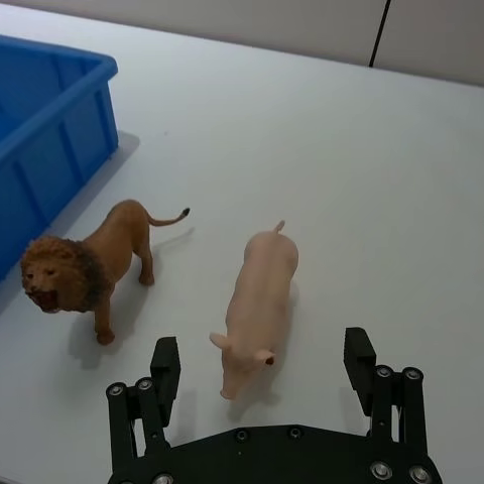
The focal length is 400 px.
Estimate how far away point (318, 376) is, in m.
0.215
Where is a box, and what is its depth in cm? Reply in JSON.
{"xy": [41, 151], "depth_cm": 24.7}
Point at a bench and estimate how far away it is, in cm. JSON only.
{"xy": [434, 202], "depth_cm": 32.0}
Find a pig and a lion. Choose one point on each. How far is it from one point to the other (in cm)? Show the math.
Pig: at (261, 296), depth ≈ 19.7 cm
Lion: at (96, 262), depth ≈ 18.6 cm
Offset across the image ≈ 8.0 cm
Depth offset = 19.7 - 18.6 = 1.1 cm
Distance = sqrt(offset across the image^2 + depth offset^2) = sqrt(8.0^2 + 1.1^2) = 8.1 cm
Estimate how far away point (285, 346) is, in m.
0.227
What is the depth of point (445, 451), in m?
0.192
